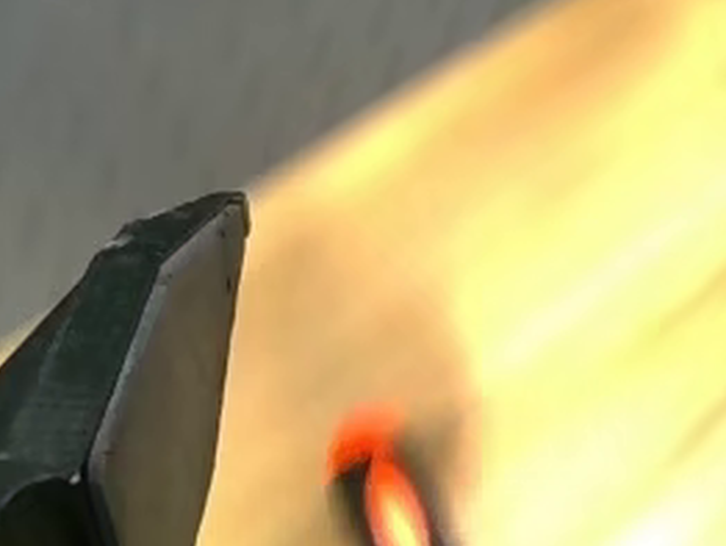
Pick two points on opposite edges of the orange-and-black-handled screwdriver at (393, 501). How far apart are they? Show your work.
Actual size: about 2.3 cm
Opposite edges: (342, 520), (431, 489)
Size in pixels = sqrt((431 - 342)^2 + (520 - 489)^2) = 94 px
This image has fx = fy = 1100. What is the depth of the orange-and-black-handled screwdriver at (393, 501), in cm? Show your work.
Depth = focal length * actual size / size in pixels = 1100 * 2.3 / 94 = 26.9 cm
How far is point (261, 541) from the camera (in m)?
0.282
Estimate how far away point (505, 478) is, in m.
0.287
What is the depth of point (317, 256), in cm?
33.5
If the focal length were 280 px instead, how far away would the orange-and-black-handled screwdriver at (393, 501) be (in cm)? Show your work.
Depth = focal length * actual size / size in pixels = 280 * 2.3 / 94 = 6.9 cm
